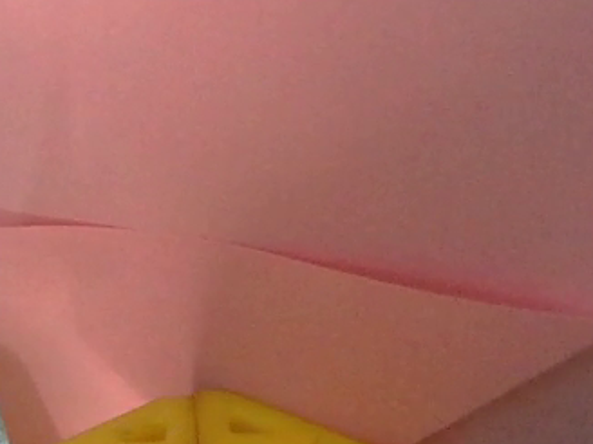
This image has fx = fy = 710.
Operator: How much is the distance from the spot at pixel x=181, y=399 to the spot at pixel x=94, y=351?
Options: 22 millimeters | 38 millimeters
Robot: 22 millimeters
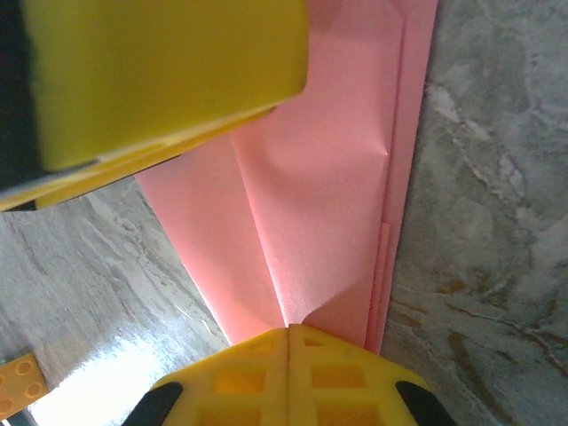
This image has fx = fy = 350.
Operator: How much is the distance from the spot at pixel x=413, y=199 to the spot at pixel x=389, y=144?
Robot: 13 millimeters.
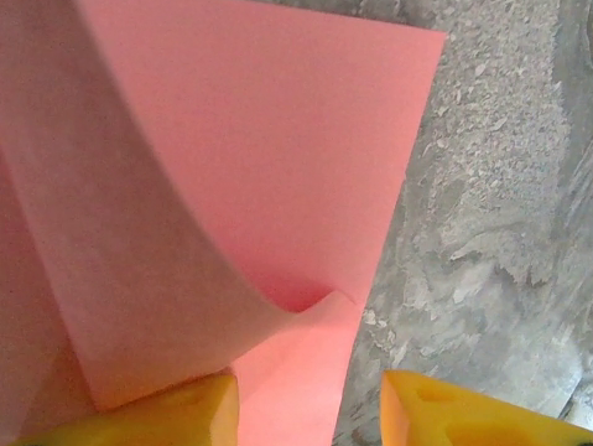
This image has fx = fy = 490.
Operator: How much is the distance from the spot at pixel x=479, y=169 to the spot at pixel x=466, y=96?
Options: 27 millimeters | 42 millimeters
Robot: 27 millimeters
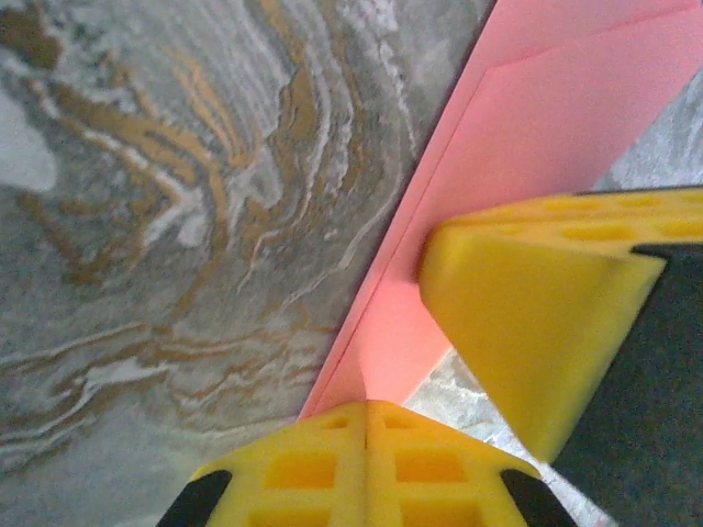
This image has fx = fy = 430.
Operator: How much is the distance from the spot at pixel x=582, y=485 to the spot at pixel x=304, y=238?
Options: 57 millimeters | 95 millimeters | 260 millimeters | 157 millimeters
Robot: 57 millimeters
